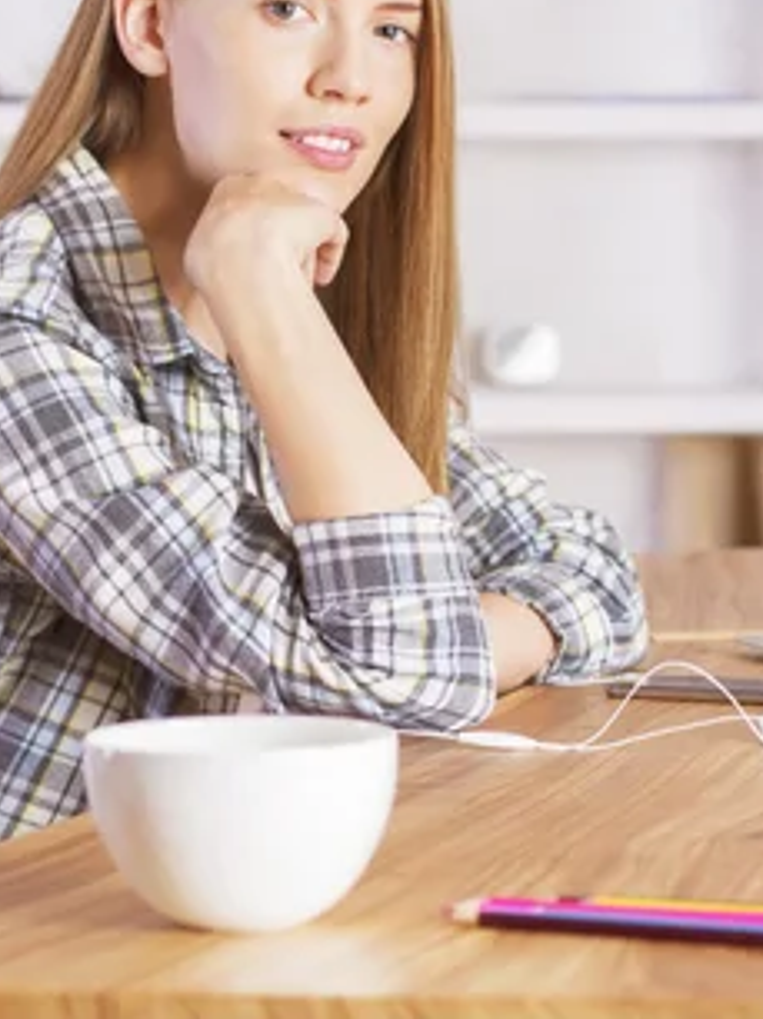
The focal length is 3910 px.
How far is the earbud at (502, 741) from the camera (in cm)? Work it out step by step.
Edge pixels: (456, 737), (549, 745)
Physical size ≈ 5.3 cm
Size in the image = √((549 - 456)² + (745 - 737)²) = 93 px
Distance from the camera = focal length × physical size / size in the image = 3910 × 5.3 / 93 = 222.8 cm
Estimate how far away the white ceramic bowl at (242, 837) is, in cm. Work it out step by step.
Edge pixels: (85, 791), (397, 791)
Physical size ≈ 13.5 cm
Size in the image = 397 - 85 = 312 px
Distance from the camera = focal length × physical size / size in the image = 3910 × 13.5 / 312 = 169.2 cm
